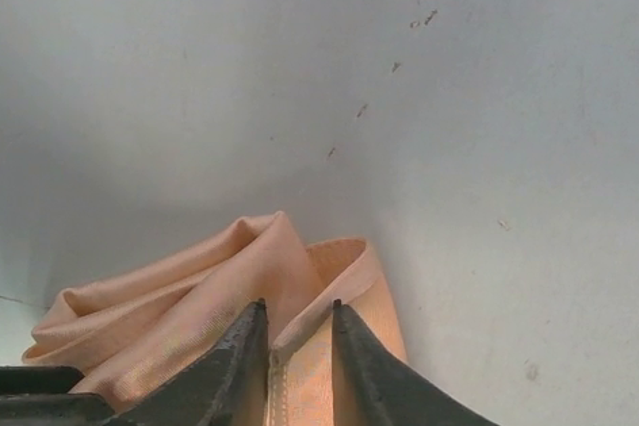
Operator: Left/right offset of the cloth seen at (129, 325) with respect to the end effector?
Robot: left: 44 millimeters
